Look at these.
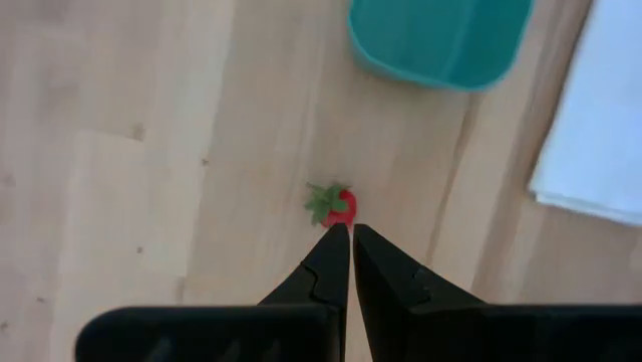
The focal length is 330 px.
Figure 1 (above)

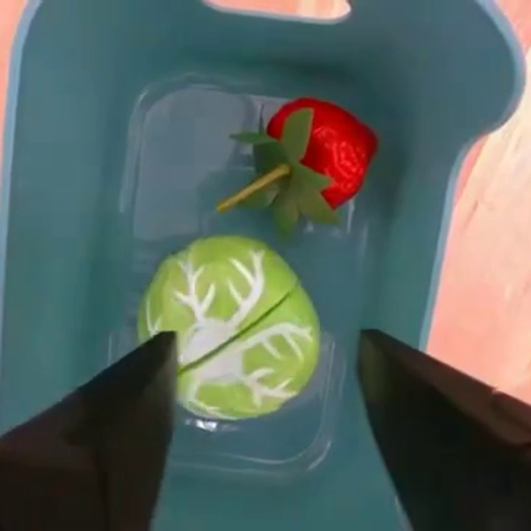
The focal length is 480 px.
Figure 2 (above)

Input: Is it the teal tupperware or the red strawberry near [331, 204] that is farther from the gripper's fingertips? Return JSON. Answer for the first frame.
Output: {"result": "teal tupperware"}
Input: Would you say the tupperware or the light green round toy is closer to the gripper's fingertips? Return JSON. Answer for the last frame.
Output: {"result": "light green round toy"}
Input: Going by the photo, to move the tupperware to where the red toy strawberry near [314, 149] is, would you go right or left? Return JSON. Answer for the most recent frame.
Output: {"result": "right"}
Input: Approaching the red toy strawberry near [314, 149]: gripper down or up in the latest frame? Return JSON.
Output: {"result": "up"}
